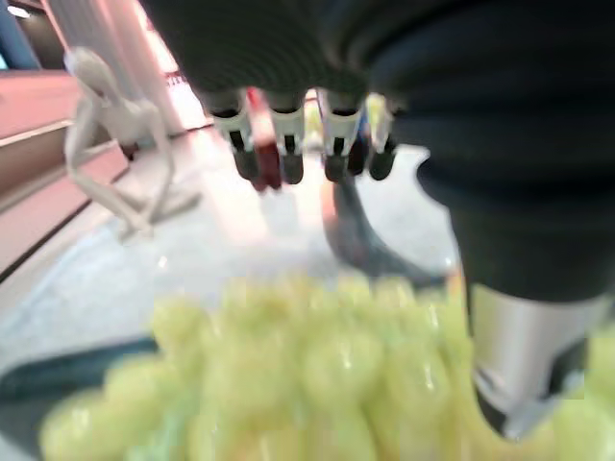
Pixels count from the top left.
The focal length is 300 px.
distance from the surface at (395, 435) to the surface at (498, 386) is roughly 4.6 cm
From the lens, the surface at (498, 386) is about 6.5 cm away.
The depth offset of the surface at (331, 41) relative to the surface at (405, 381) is -4.0 cm.
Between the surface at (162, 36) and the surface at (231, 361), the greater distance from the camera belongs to the surface at (231, 361).
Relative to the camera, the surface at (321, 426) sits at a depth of 9.9 cm.
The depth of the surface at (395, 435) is 9.7 cm.
